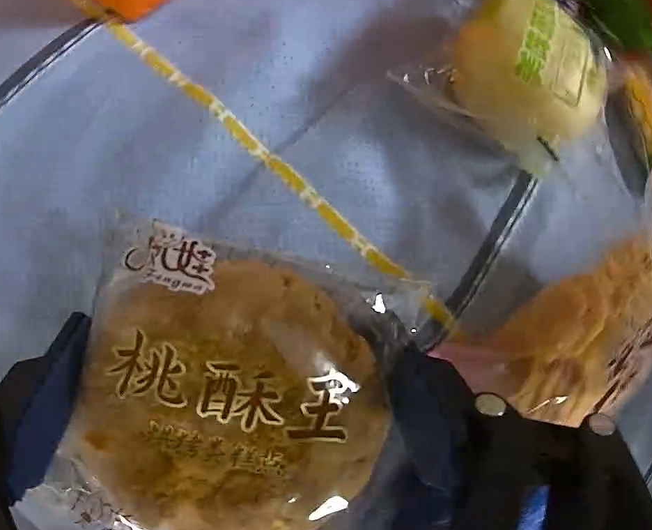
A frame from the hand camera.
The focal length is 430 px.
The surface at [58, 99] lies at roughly 0.120 m from the camera.
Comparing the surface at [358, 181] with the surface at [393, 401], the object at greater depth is the surface at [358, 181].
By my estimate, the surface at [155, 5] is 0.133 m from the camera.
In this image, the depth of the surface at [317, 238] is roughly 0.132 m.
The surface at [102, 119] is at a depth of 0.123 m.
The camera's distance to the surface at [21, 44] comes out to 0.120 m.
